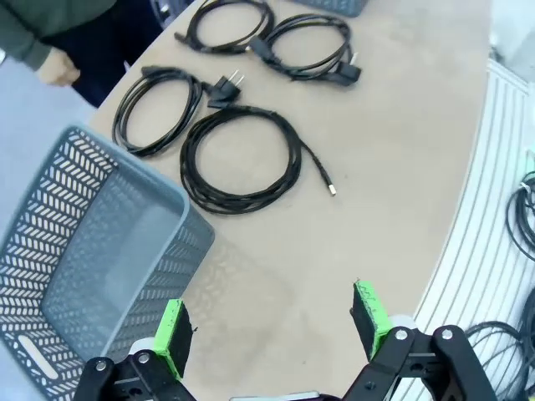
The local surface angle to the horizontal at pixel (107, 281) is 1 degree.
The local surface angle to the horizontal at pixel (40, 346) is 88 degrees.
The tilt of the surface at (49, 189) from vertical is 1 degree.
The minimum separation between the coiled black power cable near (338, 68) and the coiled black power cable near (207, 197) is 2.7 in.
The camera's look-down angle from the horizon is 73 degrees.
